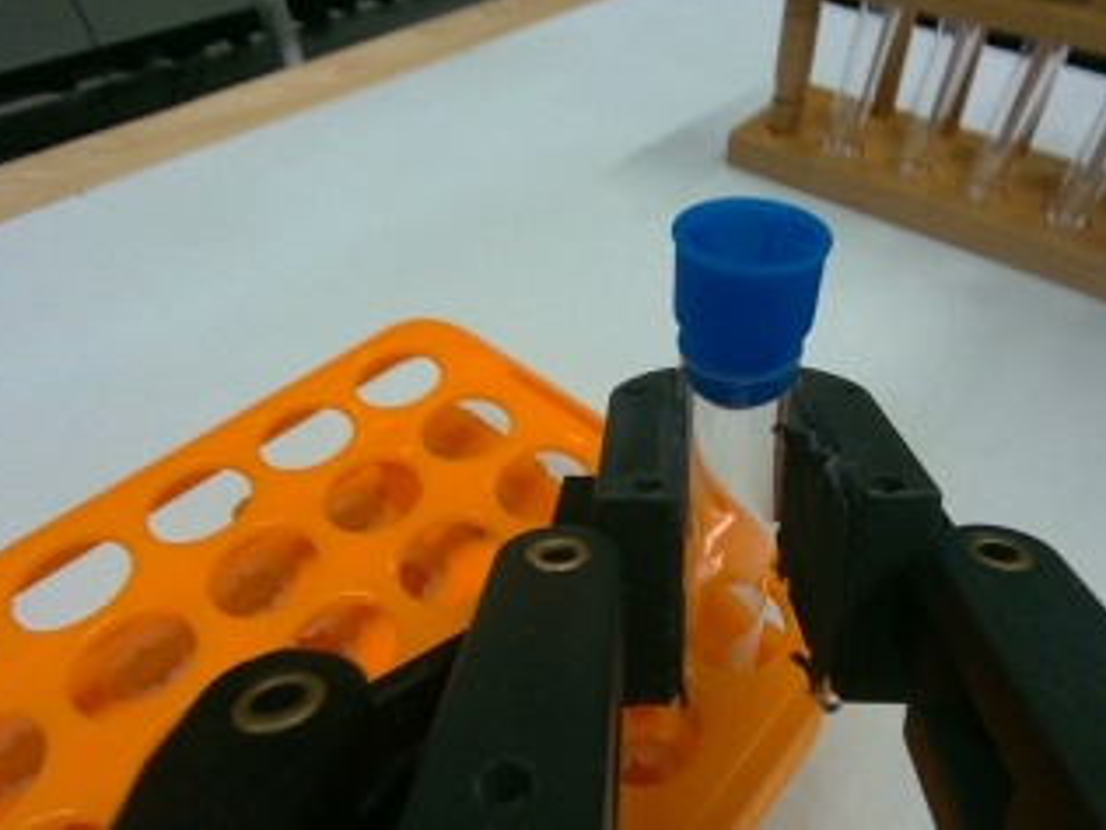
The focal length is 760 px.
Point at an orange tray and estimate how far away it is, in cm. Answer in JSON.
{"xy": [309, 534], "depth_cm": 13.6}
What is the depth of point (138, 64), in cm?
175.9
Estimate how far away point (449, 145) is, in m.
0.339
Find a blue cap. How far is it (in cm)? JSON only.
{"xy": [750, 243], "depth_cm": 8.0}
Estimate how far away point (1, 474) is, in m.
0.206
